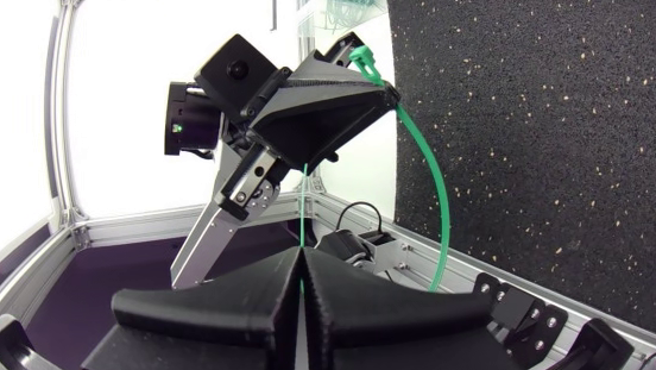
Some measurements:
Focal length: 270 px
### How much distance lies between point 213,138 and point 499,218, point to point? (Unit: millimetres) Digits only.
368

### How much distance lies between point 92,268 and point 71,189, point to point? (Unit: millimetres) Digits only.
759

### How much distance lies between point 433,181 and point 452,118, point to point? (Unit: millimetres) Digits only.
111

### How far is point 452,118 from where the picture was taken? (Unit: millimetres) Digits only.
375

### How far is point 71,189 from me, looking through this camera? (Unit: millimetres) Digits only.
496

